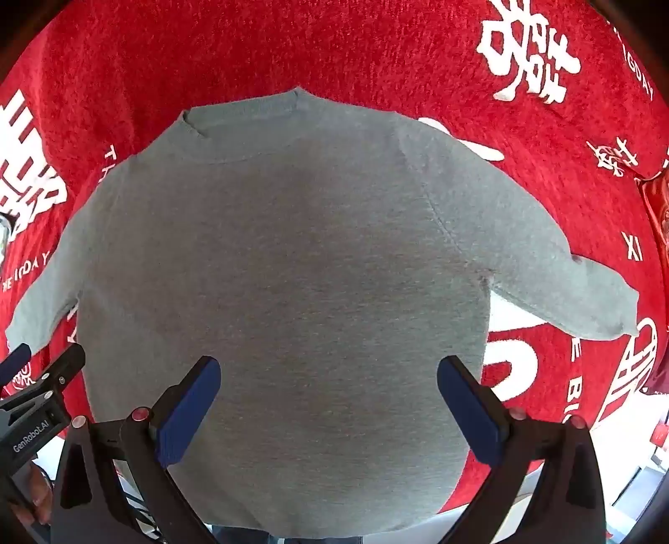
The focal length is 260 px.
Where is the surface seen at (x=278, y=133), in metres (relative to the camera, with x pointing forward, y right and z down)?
(0.222, -0.054, -0.148)

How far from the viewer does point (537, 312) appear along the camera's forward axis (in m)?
0.188

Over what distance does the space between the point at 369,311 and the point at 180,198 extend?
0.207m

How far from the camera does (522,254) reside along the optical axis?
19.7cm

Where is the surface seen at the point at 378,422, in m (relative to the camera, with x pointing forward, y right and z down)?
(0.166, 0.034, 0.102)

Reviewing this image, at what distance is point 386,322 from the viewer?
0.185m

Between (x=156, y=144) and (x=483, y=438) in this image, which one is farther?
(x=156, y=144)

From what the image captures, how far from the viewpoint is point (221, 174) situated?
21.5 cm

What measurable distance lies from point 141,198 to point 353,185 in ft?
0.742

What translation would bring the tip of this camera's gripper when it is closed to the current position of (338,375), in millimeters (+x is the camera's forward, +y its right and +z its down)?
(49, 3, 31)

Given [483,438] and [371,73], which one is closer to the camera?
[483,438]

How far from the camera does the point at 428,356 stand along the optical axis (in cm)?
17.6

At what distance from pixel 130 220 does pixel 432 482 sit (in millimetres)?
383

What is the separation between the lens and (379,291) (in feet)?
0.625

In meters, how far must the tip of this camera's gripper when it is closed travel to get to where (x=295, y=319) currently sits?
0.068

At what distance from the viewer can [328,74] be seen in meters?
0.199

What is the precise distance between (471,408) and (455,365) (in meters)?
0.024

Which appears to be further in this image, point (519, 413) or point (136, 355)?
point (136, 355)

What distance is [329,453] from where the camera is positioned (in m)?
0.162

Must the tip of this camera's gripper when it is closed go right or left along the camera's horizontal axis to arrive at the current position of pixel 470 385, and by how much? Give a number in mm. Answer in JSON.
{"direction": "right", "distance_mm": 53}

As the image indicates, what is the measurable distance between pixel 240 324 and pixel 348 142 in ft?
0.623

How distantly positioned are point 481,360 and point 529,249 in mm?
123

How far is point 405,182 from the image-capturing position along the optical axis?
0.211m

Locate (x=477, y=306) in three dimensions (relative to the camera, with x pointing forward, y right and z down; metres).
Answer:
(0.181, 0.115, 0.020)

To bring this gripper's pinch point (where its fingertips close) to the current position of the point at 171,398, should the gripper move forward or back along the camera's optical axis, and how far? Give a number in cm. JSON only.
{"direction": "back", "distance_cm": 5.4}
